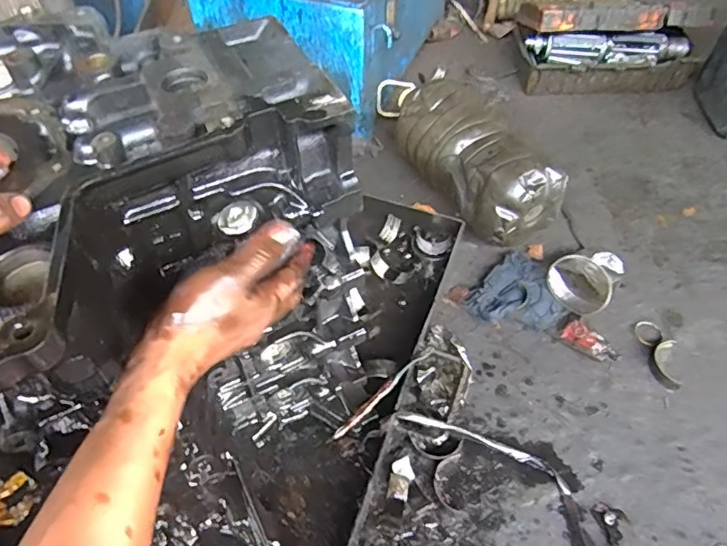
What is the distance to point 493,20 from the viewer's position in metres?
1.36

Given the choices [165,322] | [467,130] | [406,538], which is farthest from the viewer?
[467,130]

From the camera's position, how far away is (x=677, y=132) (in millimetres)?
1164

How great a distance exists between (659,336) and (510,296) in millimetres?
234

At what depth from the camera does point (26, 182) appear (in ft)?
1.21

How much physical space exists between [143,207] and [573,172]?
916 millimetres

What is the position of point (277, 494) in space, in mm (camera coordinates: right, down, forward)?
(-107, 275, 667)

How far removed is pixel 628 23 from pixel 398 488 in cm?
107.5

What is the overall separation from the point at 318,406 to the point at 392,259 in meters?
0.31

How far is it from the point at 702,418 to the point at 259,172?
71.7cm

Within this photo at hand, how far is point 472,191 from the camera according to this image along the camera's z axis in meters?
0.87

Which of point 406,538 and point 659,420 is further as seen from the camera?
point 659,420

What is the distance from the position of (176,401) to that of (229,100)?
21.3 cm

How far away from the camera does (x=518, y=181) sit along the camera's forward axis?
2.710ft

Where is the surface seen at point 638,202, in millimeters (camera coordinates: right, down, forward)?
(525, -134, 1028)

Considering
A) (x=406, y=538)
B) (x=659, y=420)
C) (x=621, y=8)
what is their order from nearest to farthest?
(x=406, y=538), (x=659, y=420), (x=621, y=8)

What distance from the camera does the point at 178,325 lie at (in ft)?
1.13

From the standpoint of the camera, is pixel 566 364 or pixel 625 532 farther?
pixel 566 364

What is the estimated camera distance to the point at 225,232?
1.442 ft

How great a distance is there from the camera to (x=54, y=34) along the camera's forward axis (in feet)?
1.59

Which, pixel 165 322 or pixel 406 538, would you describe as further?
pixel 406 538

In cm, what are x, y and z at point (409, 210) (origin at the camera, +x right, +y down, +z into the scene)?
(8.1, -11.1, 95.8)

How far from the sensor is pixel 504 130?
89.7 centimetres
